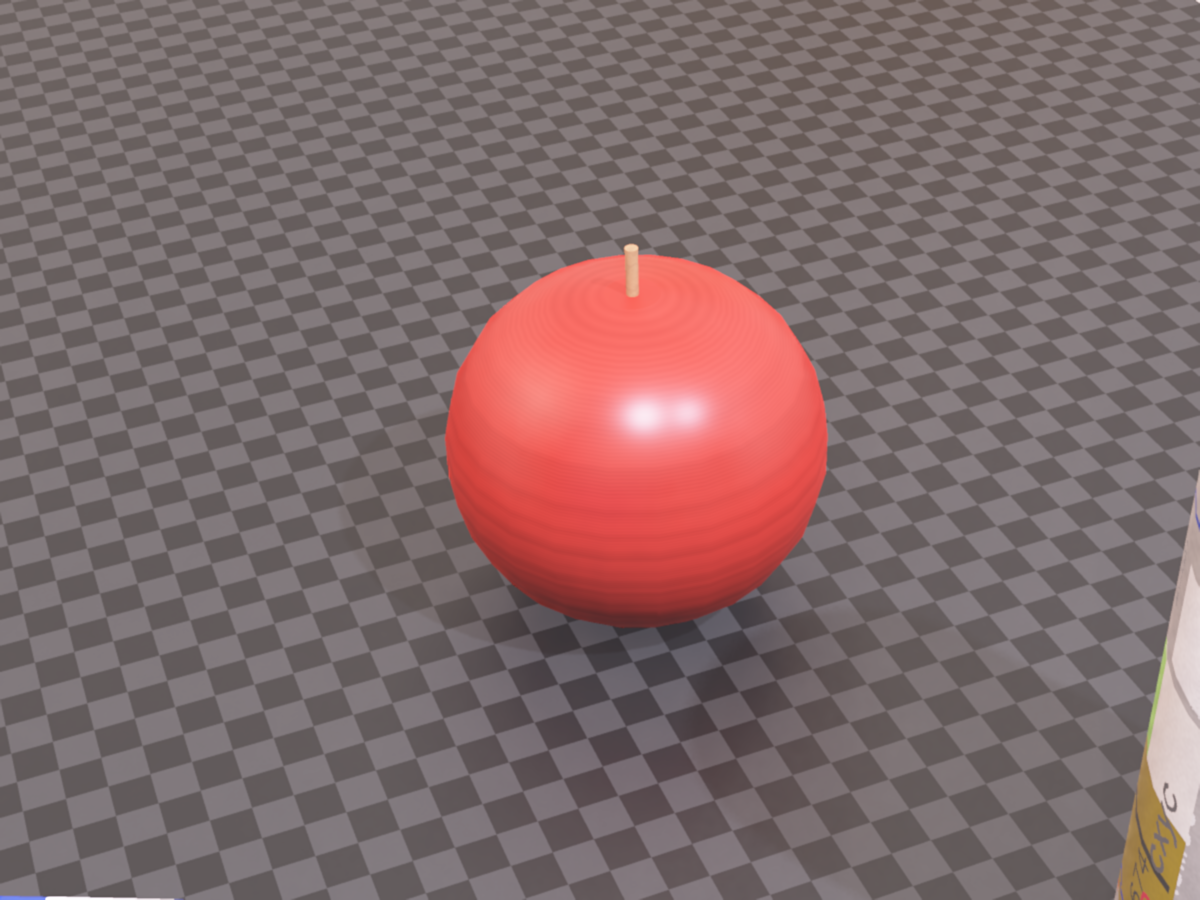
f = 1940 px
If I'm looking through this camera, how far away is the spot at (702, 494), in m? Leave out the unit.
=> 0.358
Depth to the spot at (375, 385), please. (Unit: m) Leave out the unit.
=> 0.473
What's the distance to the spot at (790, 170) from the camera position, in m? Leave out the unit.
=> 0.549
Distance from the spot at (375, 385) to the spot at (480, 325), in m? Leave out the unit.
=> 0.035
Could you estimate how far the spot at (696, 563) is from the camera, in m? Leave out the unit.
=> 0.365
how far the spot at (666, 359) from the spot at (1042, 31)
(Unit: m) Leave out the unit.
=> 0.307
Given the spot at (480, 325) and the spot at (1042, 31), return the one closer to the camera.
=> spot at (480, 325)
Find out if the spot at (666, 359) is farther than 0.6 metres from the camera
=> no
